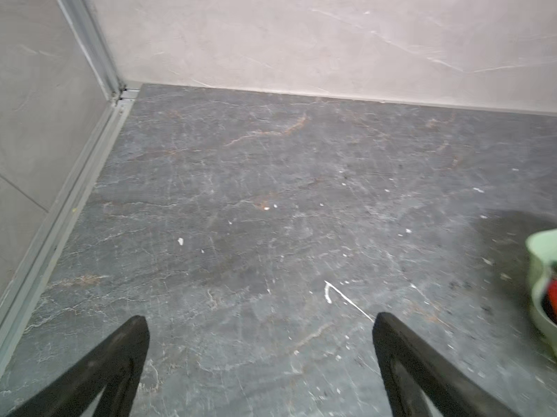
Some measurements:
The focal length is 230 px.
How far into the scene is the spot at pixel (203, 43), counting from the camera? 16.8 inches
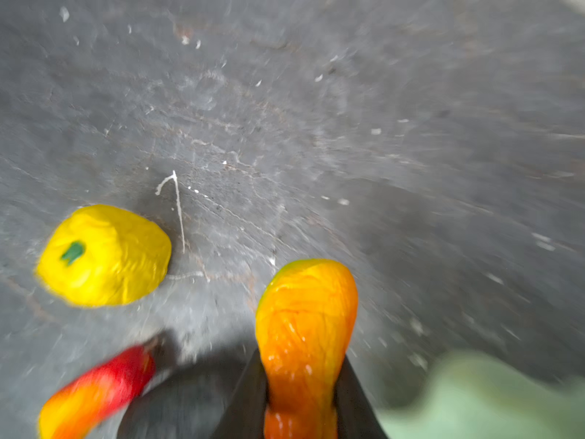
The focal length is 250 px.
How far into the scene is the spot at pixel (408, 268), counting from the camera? 7.9 inches
